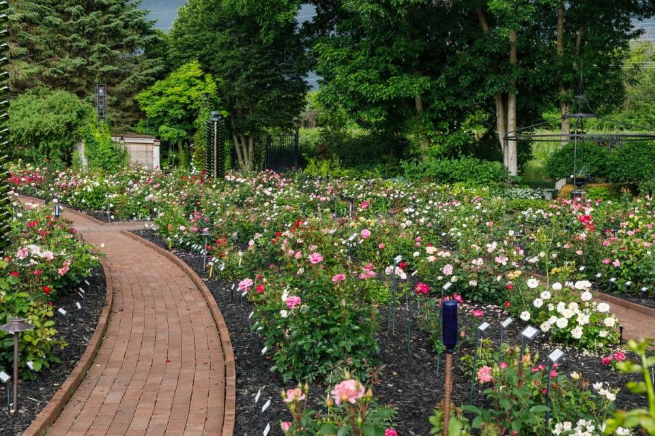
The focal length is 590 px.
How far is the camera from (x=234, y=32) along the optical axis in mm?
26500

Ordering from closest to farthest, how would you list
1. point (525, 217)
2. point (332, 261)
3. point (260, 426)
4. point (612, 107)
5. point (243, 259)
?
point (260, 426)
point (332, 261)
point (243, 259)
point (525, 217)
point (612, 107)

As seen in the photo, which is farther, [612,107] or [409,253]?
[612,107]

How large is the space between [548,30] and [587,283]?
56.9ft

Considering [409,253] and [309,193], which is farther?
[309,193]

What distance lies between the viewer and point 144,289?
709 centimetres

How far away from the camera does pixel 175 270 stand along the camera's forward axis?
8.16 metres

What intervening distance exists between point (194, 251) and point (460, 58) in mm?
13202

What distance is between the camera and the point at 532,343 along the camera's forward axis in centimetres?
494

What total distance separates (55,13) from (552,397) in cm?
3137

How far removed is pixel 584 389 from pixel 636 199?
7.33 meters

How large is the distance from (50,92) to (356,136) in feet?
47.9

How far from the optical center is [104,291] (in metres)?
6.76

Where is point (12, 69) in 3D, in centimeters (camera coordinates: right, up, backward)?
(-1458, 687, -2752)

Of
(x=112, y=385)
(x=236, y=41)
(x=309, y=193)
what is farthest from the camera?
(x=236, y=41)

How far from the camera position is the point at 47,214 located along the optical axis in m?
7.38

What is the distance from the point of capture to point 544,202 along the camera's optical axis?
11.6 metres

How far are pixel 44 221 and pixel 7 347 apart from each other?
336cm

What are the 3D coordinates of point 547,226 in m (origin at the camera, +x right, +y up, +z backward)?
(3.15, -0.12, -8.51)

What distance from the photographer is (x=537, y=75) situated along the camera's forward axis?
18672 millimetres

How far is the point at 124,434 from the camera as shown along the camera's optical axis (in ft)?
11.5

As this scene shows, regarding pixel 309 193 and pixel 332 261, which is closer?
pixel 332 261

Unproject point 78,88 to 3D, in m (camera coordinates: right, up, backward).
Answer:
(-12.43, 6.48, -29.62)
